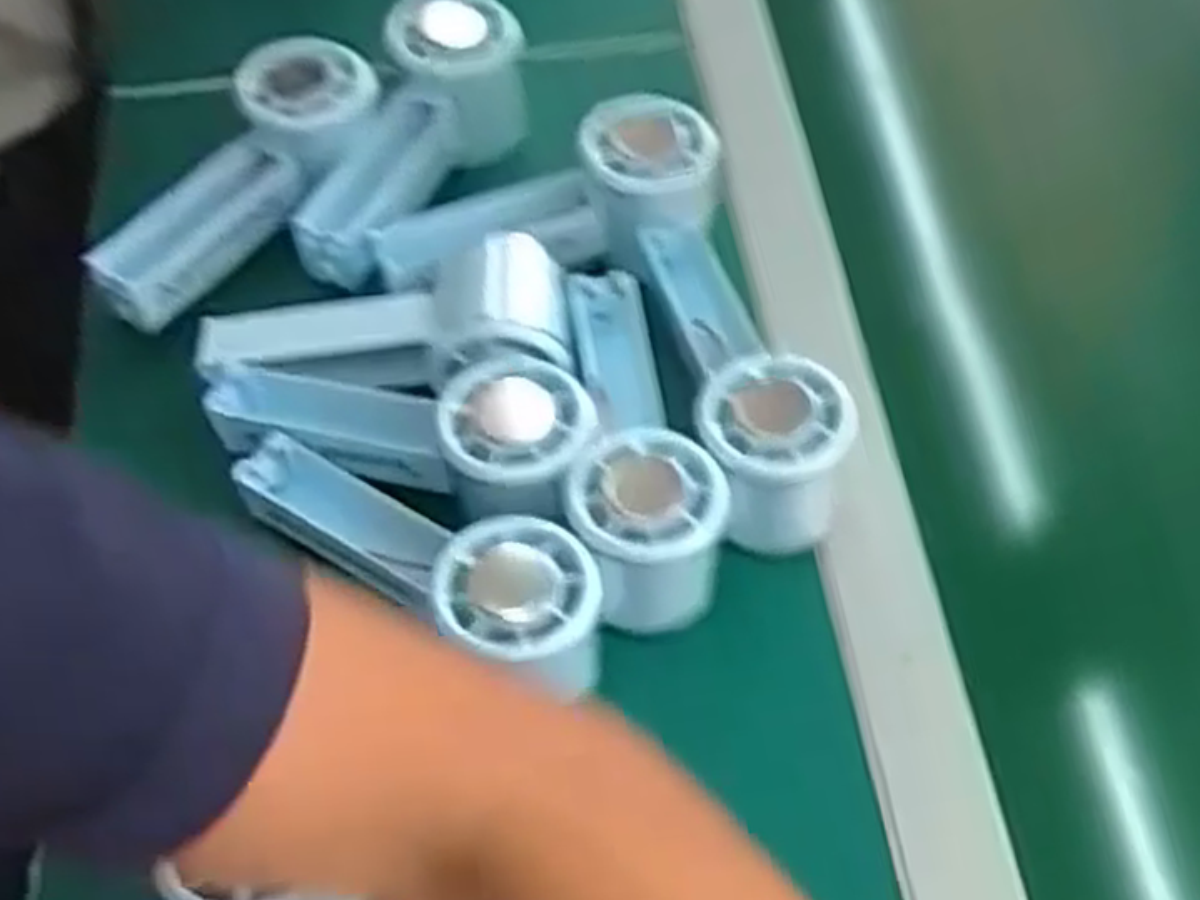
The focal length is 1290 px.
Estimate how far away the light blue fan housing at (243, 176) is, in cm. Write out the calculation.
Opposite edges: (344, 45), (123, 321)
True size ≈ 15.4 cm
Apparent size = √((344 - 123)² + (321 - 45)²) = 354 px
Distance = focal length × true size / apparent size = 1290 × 15.4 / 354 = 56.1 cm
